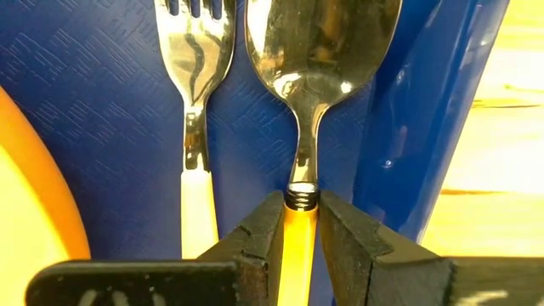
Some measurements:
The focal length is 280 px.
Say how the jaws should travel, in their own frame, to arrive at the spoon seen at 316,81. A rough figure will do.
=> Right by 0.00 metres; up by 0.05 metres; back by 0.01 metres
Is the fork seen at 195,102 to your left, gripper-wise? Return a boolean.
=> True
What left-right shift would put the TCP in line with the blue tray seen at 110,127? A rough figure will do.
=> Left by 0.07 metres
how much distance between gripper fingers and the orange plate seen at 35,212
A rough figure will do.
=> 0.08 metres
